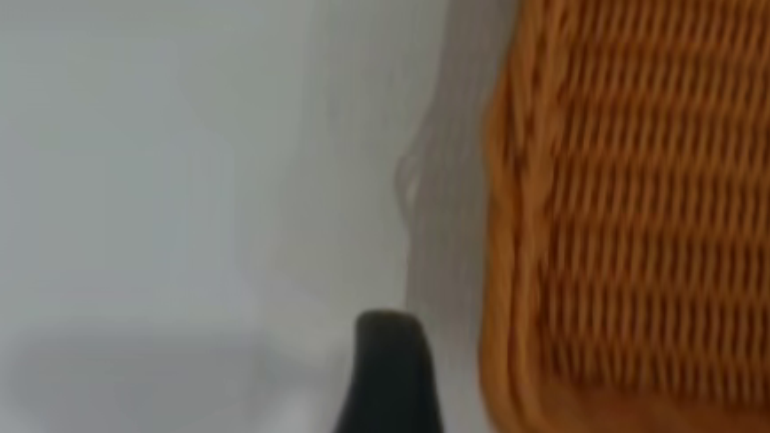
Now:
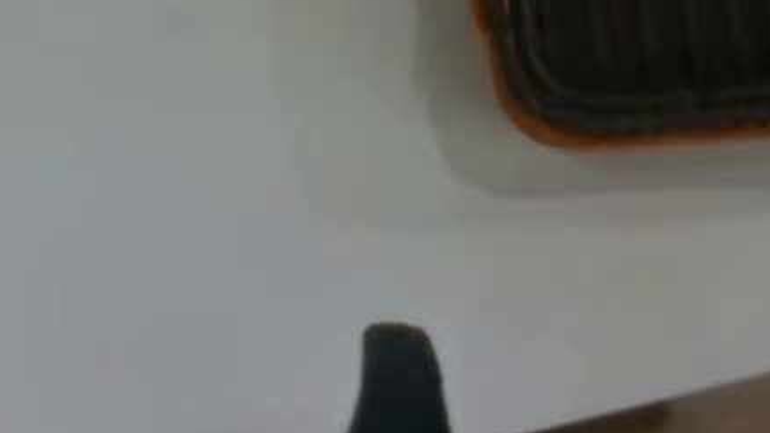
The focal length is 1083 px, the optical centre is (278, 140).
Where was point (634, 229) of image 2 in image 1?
out of view
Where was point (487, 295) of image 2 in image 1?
out of view
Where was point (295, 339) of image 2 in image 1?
out of view
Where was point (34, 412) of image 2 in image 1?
out of view
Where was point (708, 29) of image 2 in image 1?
out of view
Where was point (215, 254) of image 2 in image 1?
out of view
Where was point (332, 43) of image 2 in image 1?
hidden
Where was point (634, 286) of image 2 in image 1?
out of view
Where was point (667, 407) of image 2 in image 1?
out of view
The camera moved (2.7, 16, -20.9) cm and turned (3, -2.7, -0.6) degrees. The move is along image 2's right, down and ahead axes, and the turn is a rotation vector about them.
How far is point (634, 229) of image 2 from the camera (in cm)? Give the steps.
Match in image 1: out of view, so can't triangulate
Depth by eye ≈ 59.4 cm
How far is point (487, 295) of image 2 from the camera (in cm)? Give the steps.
Match in image 1: out of view, so can't triangulate
Depth by eye ≈ 58.2 cm
